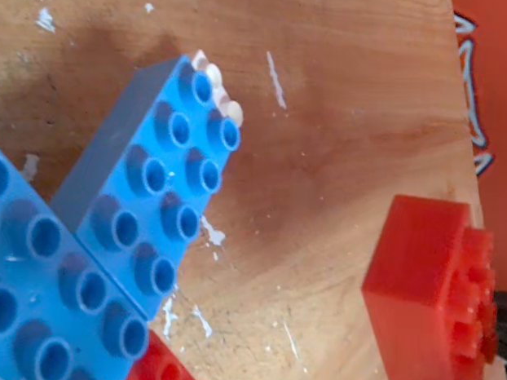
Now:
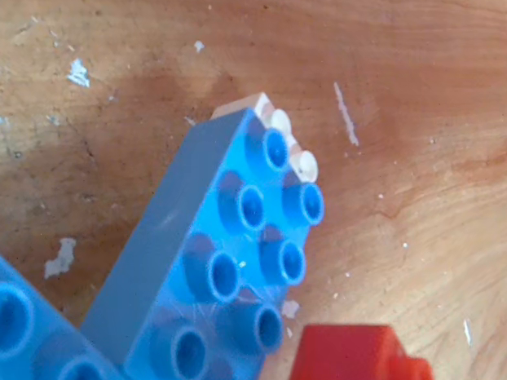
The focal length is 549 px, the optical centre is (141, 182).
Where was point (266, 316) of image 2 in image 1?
[187, 213]
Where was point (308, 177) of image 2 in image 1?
[230, 116]
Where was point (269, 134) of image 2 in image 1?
[198, 76]
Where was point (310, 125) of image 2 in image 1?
[243, 86]
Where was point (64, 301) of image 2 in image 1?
hidden
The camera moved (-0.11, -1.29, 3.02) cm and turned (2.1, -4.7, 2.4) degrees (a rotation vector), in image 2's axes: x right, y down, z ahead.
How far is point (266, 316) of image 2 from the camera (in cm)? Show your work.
Match in image 1: (187, 213)
Lens distortion: small, but non-square pixels can throw off triangulation
Depth by eye ≈ 11.0 cm
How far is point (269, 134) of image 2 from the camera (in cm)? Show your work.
Match in image 1: (198, 76)
Lens distortion: small, but non-square pixels can throw off triangulation
Depth by eye ≈ 12.0 cm
